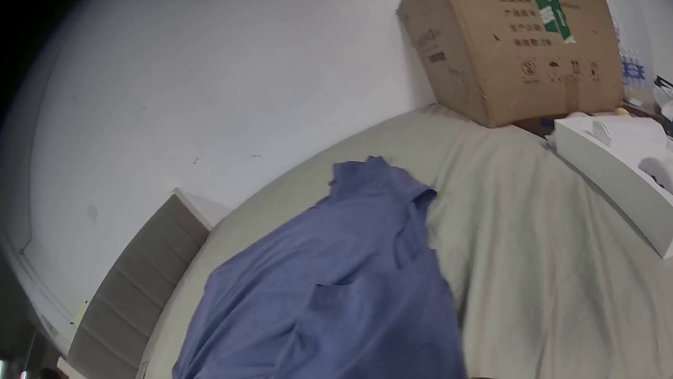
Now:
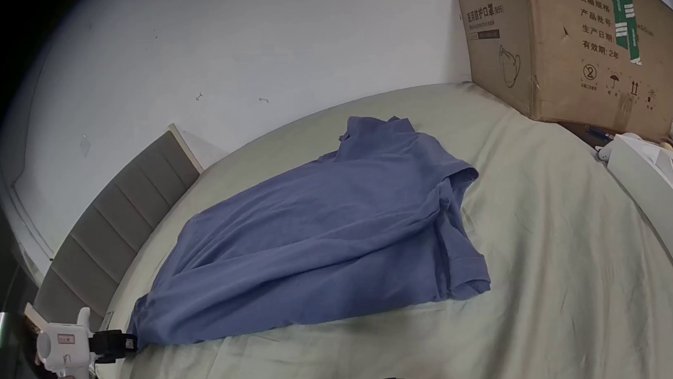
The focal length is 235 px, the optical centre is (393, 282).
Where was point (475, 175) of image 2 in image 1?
[435, 194]
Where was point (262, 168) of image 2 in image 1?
[267, 219]
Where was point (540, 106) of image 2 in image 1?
[492, 114]
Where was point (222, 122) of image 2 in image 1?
[221, 182]
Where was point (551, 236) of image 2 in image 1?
[499, 226]
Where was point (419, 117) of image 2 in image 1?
[392, 150]
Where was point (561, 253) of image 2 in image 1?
[508, 238]
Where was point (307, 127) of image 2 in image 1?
[300, 175]
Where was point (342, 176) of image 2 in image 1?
[335, 216]
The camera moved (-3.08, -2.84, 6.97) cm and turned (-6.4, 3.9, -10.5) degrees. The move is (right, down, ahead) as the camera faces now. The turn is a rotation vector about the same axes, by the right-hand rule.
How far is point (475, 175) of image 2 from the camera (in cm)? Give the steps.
In image 1: (435, 194)
Lens distortion: too large to triangulate
Estimated depth ≈ 25.4 cm
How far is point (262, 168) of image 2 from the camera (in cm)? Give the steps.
In image 1: (267, 219)
Lens distortion: too large to triangulate
Estimated depth ≈ 51.2 cm
